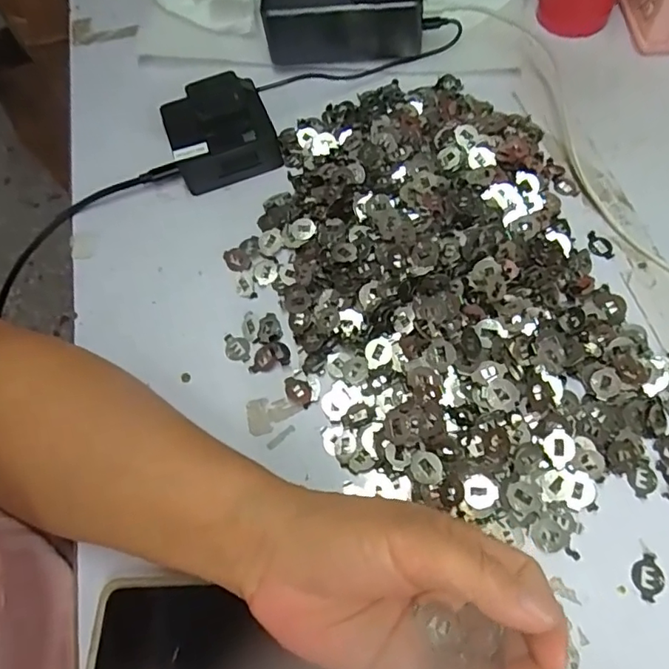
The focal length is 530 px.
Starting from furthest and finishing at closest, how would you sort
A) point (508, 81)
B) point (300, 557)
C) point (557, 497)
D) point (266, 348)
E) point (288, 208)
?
point (508, 81) > point (288, 208) > point (266, 348) > point (557, 497) > point (300, 557)

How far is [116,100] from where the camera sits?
56.8 cm

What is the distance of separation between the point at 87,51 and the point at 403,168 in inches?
13.92

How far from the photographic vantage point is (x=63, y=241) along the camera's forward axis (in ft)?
4.508

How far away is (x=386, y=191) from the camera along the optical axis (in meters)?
0.366

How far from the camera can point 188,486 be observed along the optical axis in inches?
9.75

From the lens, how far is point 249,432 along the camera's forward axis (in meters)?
0.331

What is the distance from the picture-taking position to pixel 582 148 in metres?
0.396

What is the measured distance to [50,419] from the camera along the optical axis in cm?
27.0

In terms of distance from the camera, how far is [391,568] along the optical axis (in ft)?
0.674

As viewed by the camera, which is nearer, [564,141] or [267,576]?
[267,576]

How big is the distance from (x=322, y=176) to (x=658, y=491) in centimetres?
29.9

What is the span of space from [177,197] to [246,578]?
0.294m

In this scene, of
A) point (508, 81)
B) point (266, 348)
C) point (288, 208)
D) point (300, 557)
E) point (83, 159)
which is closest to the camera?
point (300, 557)

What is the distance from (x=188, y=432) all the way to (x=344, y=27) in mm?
352

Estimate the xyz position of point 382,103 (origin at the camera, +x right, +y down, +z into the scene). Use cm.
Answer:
(3.9, -18.7, 42.2)

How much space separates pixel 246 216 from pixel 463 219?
16.0cm

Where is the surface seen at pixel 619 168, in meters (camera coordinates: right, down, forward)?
(0.217, -0.126, 0.388)

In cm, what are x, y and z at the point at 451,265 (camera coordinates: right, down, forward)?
(7.6, -4.5, 33.5)

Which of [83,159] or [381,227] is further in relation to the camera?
[83,159]

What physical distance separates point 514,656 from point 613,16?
1.674ft

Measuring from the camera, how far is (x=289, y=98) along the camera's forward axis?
43.6cm
